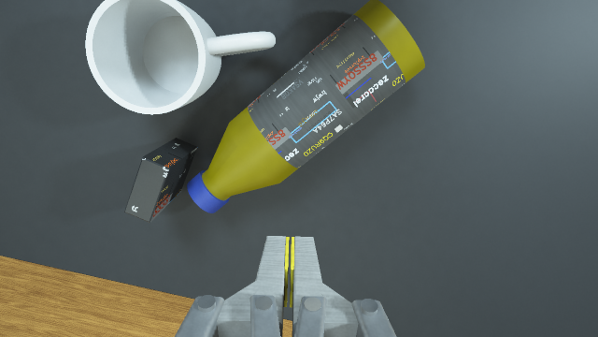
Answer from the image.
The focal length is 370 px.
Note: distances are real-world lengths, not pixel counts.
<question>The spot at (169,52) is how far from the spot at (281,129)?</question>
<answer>about 11.2 cm</answer>
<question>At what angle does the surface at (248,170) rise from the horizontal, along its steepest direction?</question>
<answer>about 25 deg</answer>
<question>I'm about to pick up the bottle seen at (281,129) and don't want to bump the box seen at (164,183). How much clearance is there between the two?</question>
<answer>about 0.8 cm</answer>
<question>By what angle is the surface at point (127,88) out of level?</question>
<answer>about 88 deg</answer>
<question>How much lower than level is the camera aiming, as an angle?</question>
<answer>about 74 deg</answer>
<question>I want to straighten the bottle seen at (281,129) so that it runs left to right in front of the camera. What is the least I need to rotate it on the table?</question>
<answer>about 40 deg</answer>
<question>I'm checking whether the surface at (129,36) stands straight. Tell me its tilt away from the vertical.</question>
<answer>about 5 deg</answer>
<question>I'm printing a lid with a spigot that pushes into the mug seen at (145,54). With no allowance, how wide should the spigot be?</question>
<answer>about 6.3 cm</answer>
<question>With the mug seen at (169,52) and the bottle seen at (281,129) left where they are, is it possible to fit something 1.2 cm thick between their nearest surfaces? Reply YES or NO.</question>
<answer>YES</answer>
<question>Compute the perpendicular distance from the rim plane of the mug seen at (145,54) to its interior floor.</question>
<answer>about 5.9 cm</answer>
